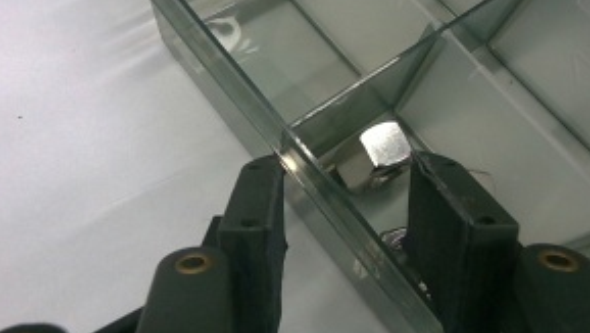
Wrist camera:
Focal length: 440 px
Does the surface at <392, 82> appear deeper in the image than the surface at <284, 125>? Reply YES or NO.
YES

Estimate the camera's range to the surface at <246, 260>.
approximately 67 mm

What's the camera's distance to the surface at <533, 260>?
approximately 62 mm

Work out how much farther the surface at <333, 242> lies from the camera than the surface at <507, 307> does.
approximately 57 mm

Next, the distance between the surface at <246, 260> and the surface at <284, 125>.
approximately 28 mm

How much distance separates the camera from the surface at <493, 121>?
approximately 110 mm

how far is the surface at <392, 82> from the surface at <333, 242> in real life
approximately 46 mm

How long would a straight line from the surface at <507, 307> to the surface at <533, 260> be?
approximately 9 mm

